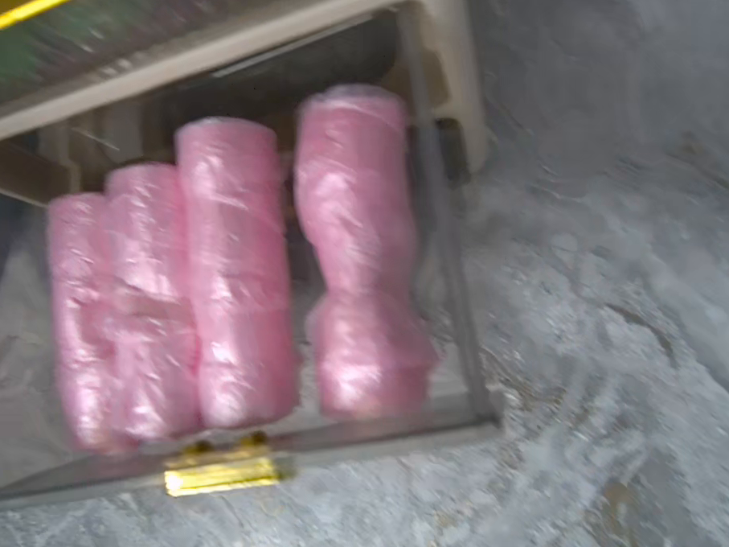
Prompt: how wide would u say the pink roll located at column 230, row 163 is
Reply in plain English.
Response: A grasp on the pink roll located at column 230, row 163 requires a jaw opening of about 35mm.

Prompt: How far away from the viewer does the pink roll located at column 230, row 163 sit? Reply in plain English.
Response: From where the picture was taken, the pink roll located at column 230, row 163 is about 194mm away.

